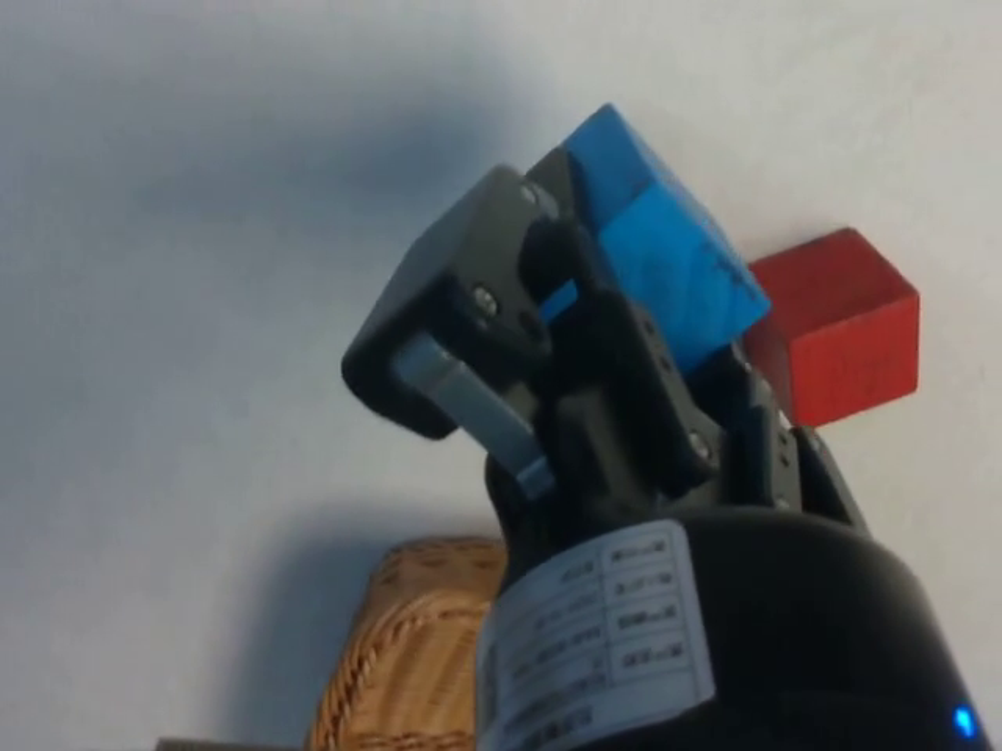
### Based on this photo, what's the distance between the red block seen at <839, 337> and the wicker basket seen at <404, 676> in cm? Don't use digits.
Twenty-seven centimetres.

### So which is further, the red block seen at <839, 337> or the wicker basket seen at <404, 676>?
The wicker basket.

